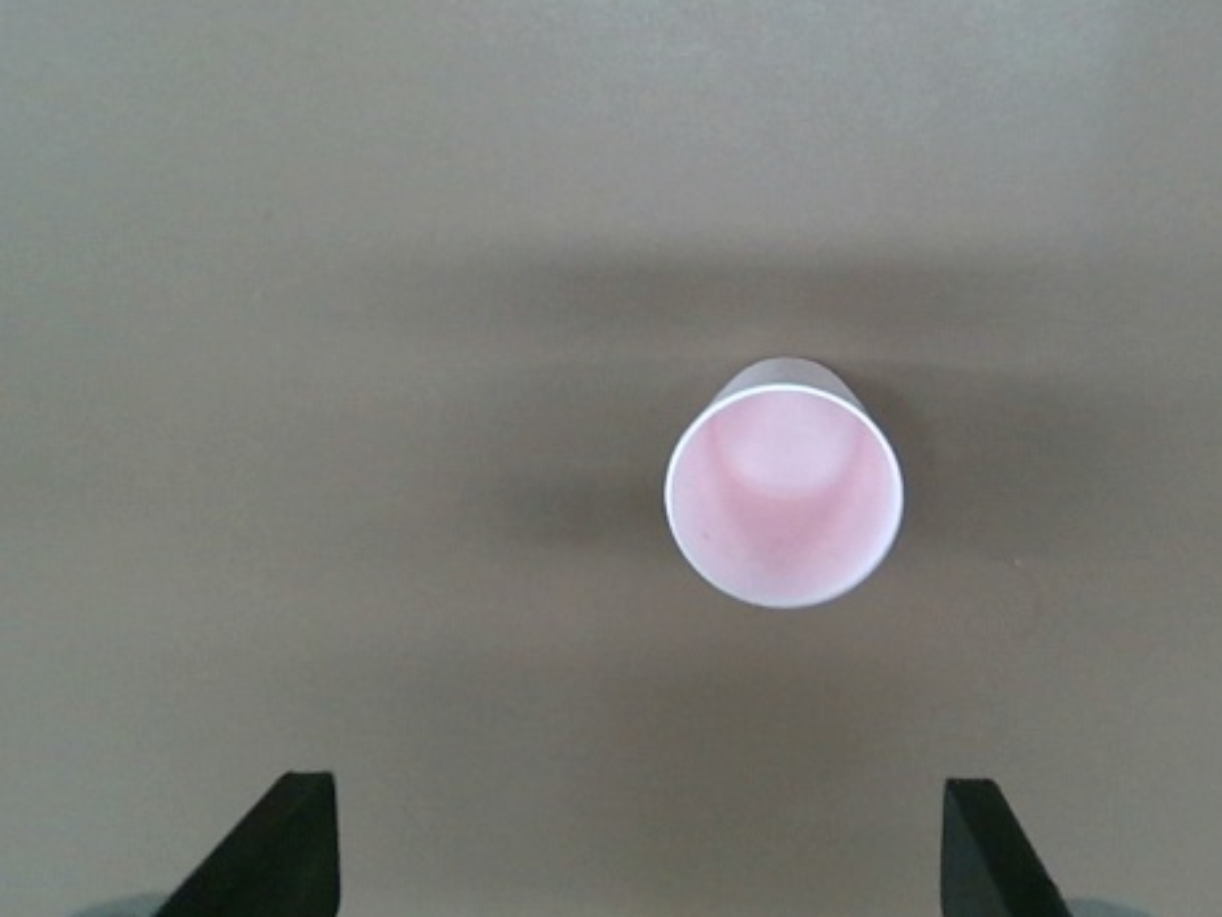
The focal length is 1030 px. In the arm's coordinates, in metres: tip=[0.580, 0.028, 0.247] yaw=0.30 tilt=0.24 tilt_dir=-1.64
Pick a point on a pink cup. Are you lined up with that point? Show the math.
Pink cup: pixel (782, 474)
Where the gripper would land: (738, 374)
Offset right in the image ≈ 0.017 m
Offset up in the image ≈ -0.040 m
Image right, in the arm's axes = (cos(yaw), sin(yaw)) = (cos(0.30), sin(0.30)) = (0.955, 0.296)
Image up, in the arm's axes = (-sin(yaw), cos(yaw)) = (-0.296, 0.955)
Move = offset right × image right + offset up × image up = 0.017 × (0.955, 0.296) + (-0.040) × (-0.296, 0.955) = (0.028, -0.033) m
Target = tip + move = (0.580, 0.028) + (0.028, -0.033) = (0.608, -0.005) m
Length of the move = √(0.028² + (-0.033)²) = 0.043 m
Lined up (within 0.02 m)? 0.043 ≥ 0.02, so no
